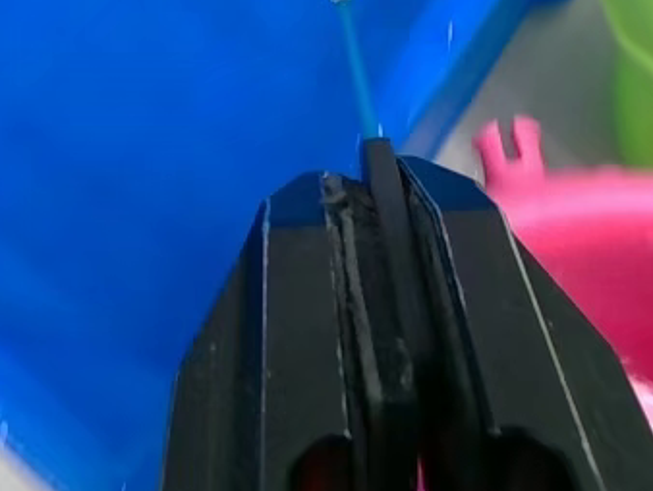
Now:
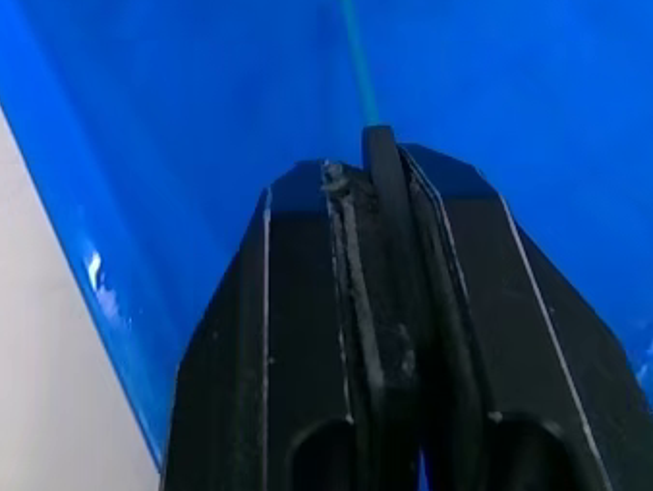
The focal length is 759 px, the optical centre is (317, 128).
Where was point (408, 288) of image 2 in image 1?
on the gripper
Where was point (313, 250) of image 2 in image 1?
on the gripper
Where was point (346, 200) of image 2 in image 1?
on the gripper
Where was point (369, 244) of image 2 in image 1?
on the gripper
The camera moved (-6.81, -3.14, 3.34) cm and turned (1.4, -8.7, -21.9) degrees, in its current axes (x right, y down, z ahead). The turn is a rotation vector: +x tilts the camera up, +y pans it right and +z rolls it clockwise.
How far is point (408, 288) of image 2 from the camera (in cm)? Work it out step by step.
Same point in image 1: it moves with the camera, so can't triangulate
Estimated depth ~ 6.9 cm
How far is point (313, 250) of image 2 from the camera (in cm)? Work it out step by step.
Same point in image 1: it moves with the camera, so can't triangulate
Estimated depth ~ 6.9 cm
